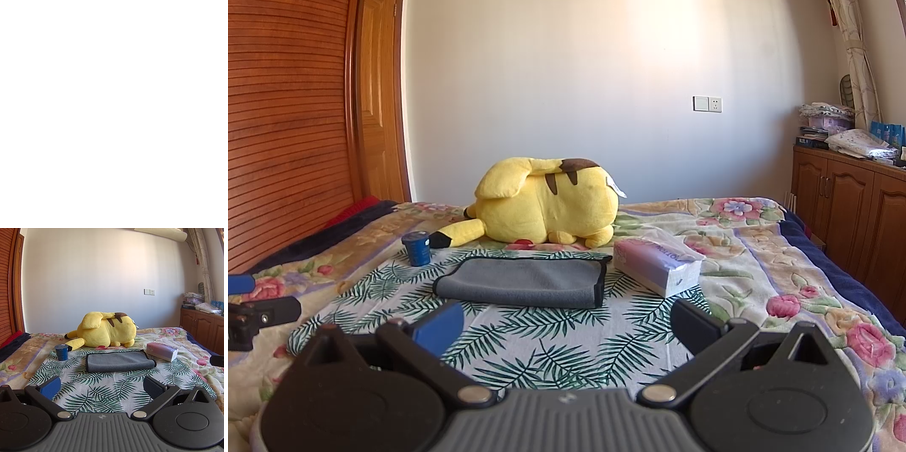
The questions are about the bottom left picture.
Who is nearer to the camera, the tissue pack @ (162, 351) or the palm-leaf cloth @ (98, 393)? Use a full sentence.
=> Between the tissue pack @ (162, 351) and the palm-leaf cloth @ (98, 393), the one that comes first in depth is the palm-leaf cloth.
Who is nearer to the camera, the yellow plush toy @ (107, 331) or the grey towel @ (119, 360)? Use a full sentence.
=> Between the yellow plush toy @ (107, 331) and the grey towel @ (119, 360), the one that comes first in depth is the grey towel.
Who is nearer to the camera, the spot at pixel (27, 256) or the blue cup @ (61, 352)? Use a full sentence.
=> Between the spot at pixel (27, 256) and the blue cup @ (61, 352), the one that comes first in depth is the blue cup @ (61, 352).
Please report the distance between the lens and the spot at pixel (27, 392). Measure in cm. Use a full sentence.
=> The camera sees the spot at pixel (27, 392) at a depth of 7 centimeters.
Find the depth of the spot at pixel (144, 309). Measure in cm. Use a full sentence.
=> The estimated depth of the spot at pixel (144, 309) from the camera is 178 centimeters.
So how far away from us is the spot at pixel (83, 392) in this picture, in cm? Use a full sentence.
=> In camera coordinates, the spot at pixel (83, 392) has a depth of 36 centimeters.
